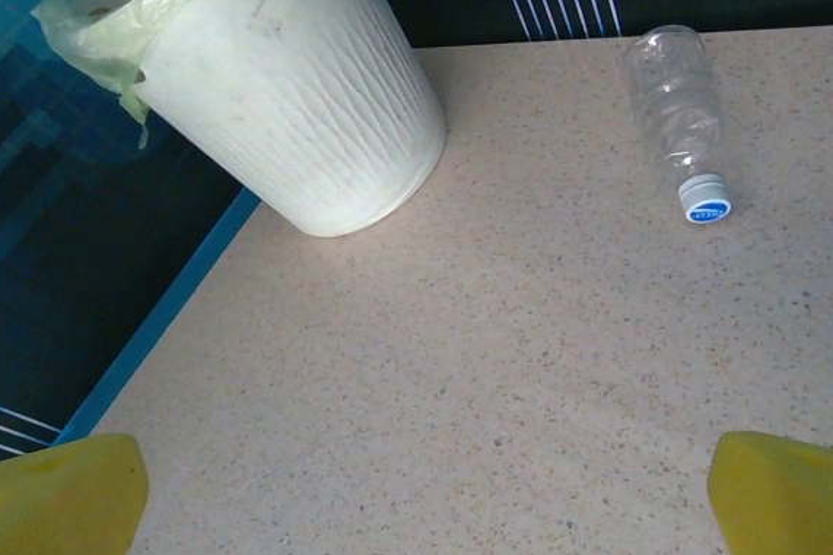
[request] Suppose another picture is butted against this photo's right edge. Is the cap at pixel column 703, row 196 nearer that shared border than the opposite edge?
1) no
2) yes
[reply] 2
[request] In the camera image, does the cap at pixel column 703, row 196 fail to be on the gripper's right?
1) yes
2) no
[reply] 2
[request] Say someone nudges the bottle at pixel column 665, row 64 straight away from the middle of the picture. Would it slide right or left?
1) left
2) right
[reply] 2
